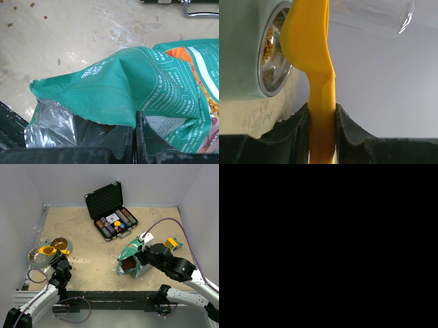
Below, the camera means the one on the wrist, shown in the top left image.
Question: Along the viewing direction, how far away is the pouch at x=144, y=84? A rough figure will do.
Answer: From the viewpoint of this photo, the pouch at x=144, y=84 is 15cm away.

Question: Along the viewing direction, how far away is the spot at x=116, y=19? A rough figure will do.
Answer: From the viewpoint of this photo, the spot at x=116, y=19 is 45cm away.

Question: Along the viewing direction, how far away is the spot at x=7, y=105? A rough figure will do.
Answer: From the viewpoint of this photo, the spot at x=7, y=105 is 45cm away.

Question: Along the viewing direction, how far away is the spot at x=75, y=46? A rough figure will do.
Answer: From the viewpoint of this photo, the spot at x=75, y=46 is 45cm away.

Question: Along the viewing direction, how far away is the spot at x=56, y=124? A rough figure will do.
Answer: From the viewpoint of this photo, the spot at x=56, y=124 is 23cm away.

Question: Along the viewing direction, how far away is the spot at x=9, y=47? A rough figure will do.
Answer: From the viewpoint of this photo, the spot at x=9, y=47 is 48cm away.

